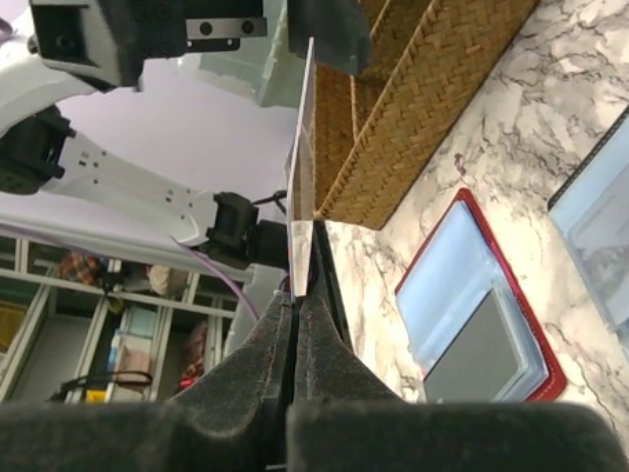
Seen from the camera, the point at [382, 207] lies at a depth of 464 mm.
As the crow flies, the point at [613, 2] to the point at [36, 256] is 3037 mm.
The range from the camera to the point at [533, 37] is 324 mm.
